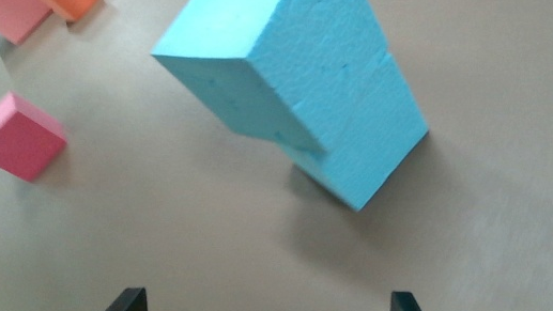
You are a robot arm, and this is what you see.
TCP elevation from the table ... 1.9 inches
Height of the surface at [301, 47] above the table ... 4.1 inches
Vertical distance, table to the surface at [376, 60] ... 2.6 inches
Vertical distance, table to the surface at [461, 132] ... 0.0 inches
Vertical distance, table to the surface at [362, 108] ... 2.0 inches
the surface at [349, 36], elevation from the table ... 3.5 inches
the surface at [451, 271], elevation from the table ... 0.0 inches
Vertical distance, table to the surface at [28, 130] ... 1.4 inches
